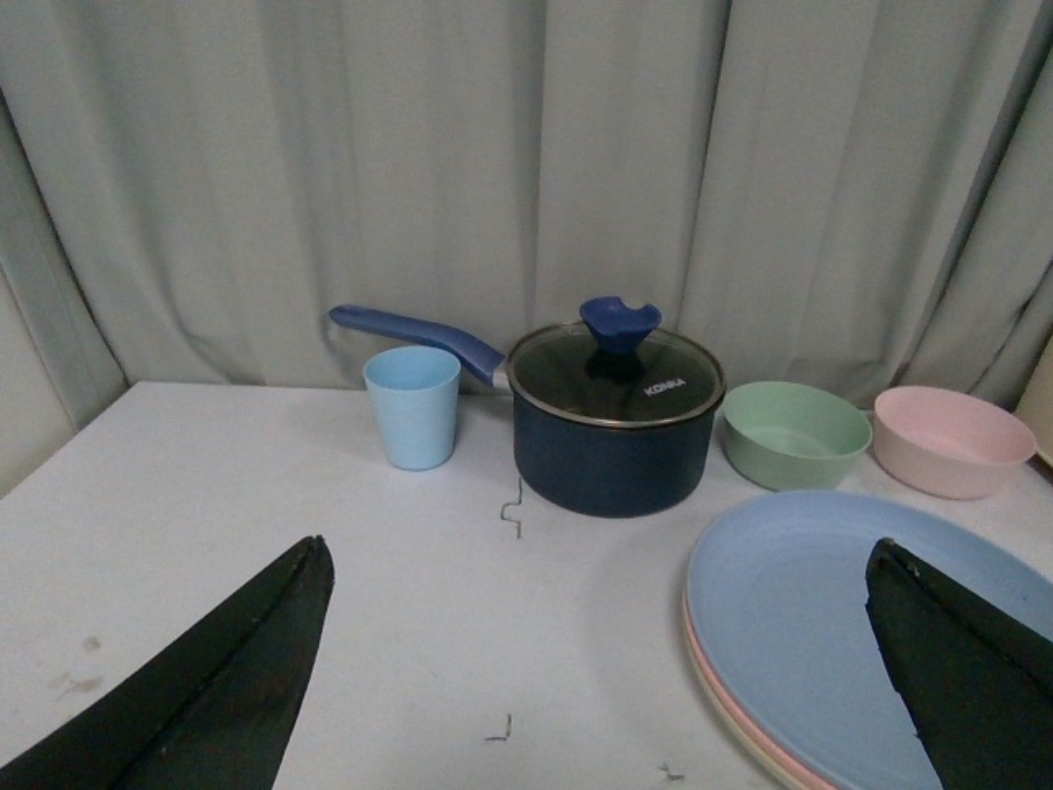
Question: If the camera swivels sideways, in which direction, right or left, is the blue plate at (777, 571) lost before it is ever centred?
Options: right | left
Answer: left

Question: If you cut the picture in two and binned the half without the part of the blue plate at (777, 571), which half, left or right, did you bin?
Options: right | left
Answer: left

